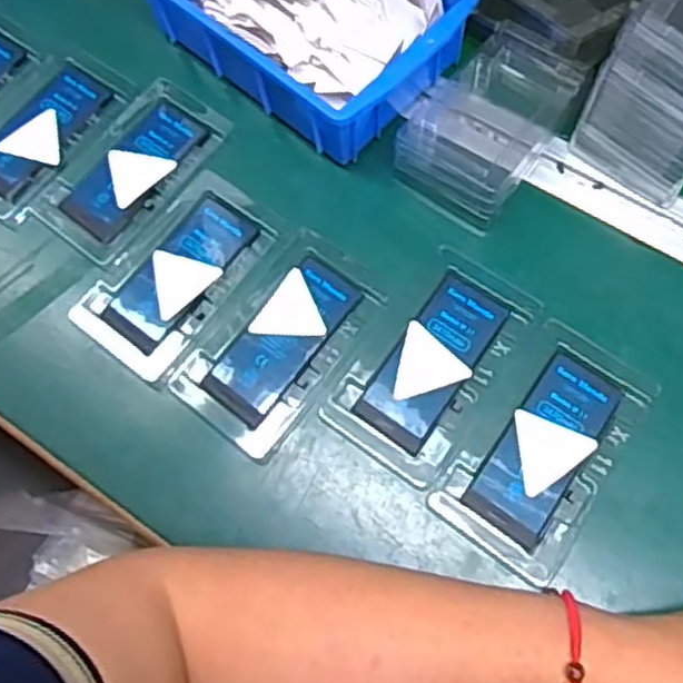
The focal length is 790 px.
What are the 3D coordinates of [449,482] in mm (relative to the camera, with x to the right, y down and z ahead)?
(59, 74, 439)

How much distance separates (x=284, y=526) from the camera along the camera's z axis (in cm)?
44.5

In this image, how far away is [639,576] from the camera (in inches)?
16.52

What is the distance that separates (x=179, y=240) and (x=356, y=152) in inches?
4.88

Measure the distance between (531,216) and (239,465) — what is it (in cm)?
22.6

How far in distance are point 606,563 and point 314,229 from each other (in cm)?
25.1

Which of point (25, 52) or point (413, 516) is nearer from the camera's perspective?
point (413, 516)

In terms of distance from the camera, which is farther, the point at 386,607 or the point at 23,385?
the point at 23,385

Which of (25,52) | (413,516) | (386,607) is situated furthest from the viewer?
(25,52)

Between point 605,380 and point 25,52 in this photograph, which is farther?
point 25,52

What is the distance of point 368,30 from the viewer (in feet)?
1.54

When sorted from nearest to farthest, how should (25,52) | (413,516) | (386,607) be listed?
(386,607) < (413,516) < (25,52)

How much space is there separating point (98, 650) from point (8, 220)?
0.30 meters

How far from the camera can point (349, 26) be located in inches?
18.38

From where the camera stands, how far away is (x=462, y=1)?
0.47 metres

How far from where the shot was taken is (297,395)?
1.513ft

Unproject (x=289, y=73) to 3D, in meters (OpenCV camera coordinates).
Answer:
(-0.031, -0.166, 0.474)

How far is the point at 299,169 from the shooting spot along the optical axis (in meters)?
0.51

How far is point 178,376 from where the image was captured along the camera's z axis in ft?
1.53

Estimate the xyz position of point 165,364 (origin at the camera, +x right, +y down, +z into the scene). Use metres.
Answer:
(-0.102, 0.011, 0.469)

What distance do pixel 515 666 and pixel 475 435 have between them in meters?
0.12

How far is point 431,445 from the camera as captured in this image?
1.461 feet

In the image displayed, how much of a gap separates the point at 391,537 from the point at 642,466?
14.0cm
